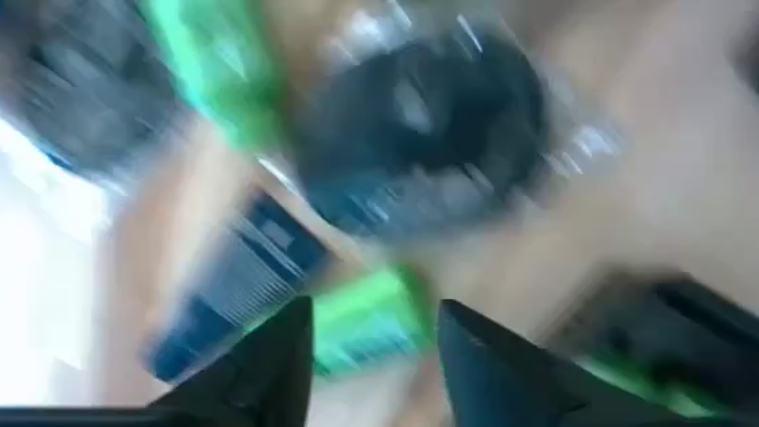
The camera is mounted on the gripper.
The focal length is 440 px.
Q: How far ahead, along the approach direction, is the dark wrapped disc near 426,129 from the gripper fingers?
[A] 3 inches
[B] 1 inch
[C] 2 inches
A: A
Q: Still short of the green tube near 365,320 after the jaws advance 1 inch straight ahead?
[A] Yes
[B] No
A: A
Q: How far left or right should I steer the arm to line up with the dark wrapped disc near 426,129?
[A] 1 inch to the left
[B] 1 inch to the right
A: B
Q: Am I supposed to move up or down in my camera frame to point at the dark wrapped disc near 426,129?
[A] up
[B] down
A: A
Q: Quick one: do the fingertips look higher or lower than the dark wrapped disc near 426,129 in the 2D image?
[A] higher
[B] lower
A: B
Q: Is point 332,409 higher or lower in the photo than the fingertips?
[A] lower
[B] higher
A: A
